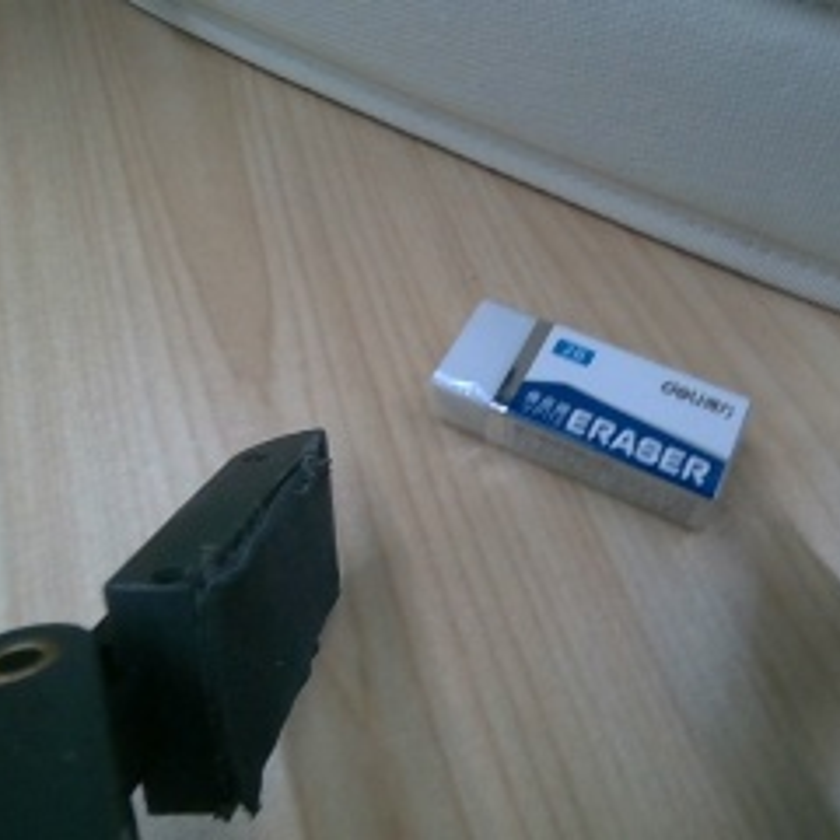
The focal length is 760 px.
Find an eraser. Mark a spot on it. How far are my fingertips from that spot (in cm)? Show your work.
Where the fingertips would meet: pixel (590, 464), depth ~ 11.2 cm
Eraser: pixel (572, 400), depth ~ 10.5 cm
Forward = object depth - fingertip depth = 10.5 - 11.2 = -0.7 cm
Right of the fingertips ~ -0.3 cm
Down from the fingertips ~ -0.9 cm
Total distance = sqrt(forward**2 + right**2 + down**2) = sqrt((-0.7)**2 + (-0.3)**2 + (-0.9)**2) = 1.2 cm
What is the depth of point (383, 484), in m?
0.111
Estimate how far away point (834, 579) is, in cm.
10.7
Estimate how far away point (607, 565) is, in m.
0.107
